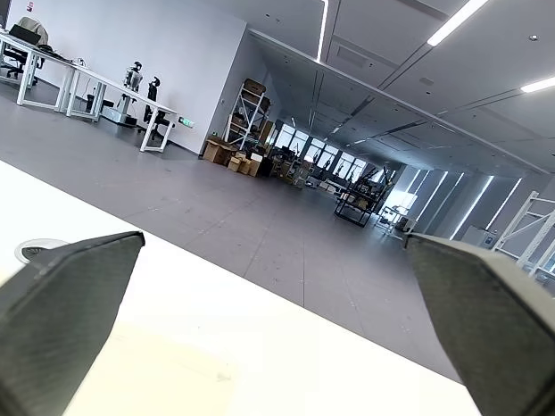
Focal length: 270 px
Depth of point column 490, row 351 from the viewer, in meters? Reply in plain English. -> 0.057 metres.
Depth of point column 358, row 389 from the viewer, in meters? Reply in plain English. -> 0.292 metres.
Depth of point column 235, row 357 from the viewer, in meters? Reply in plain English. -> 0.263 metres.
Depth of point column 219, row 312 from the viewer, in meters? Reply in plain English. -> 0.317 metres.
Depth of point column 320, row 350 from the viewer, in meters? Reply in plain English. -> 0.328 metres.
